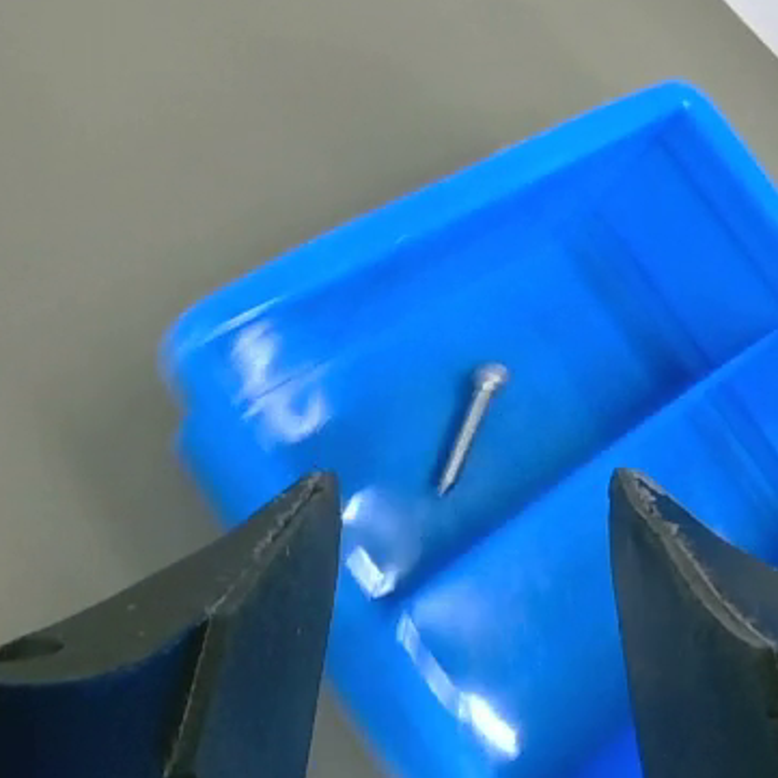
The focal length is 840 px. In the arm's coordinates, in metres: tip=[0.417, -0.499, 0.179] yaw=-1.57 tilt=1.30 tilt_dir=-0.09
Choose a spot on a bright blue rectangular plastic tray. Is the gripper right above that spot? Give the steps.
Bright blue rectangular plastic tray: at (619, 257)
Spot straight below the gripper: (333, 607)
Offset right in the picture ≈ 0.102 m
Offset up in the picture ≈ 0.141 m
Picture right, in the arm's axes = (cos(yaw), sin(yaw)) = (cos(-1.57), sin(-1.57)) = (0.001, -1.000)
Picture up, in the arm's axes = (-sin(yaw), cos(yaw)) = (1.000, 0.001)
Move = offset right × picture right + offset up × picture up = 0.102 × (0.001, -1.000) + 0.141 × (1.000, 0.001) = (0.141, -0.102) m
New position = tip + move = (0.417, -0.499) + (0.141, -0.102) = (0.558, -0.601) m
Length of the move = √(0.141² + (-0.102)²) = 0.174 m
Lined up (within 0.02 m)? 0.174 ≥ 0.02, so no
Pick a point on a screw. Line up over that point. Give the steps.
Screw: at (490, 376)
Spot straight below the gripper: (333, 607)
Offset right in the picture ≈ 0.049 m
Offset up in the picture ≈ 0.084 m
Picture right, in the arm's axes = (cos(yaw), sin(yaw)) = (cos(-1.57), sin(-1.57)) = (0.001, -1.000)
Picture up, in the arm's axes = (-sin(yaw), cos(yaw)) = (1.000, 0.001)
Move = offset right × picture right + offset up × picture up = 0.049 × (0.001, -1.000) + 0.084 × (1.000, 0.001) = (0.084, -0.049) m
New position = tip + move = (0.417, -0.499) + (0.084, -0.049) = (0.501, -0.548) m
Length of the move = √(0.084² + (-0.049)²) = 0.097 m
Already lined up (within 0.02 m)? 0.097 ≥ 0.02, so no
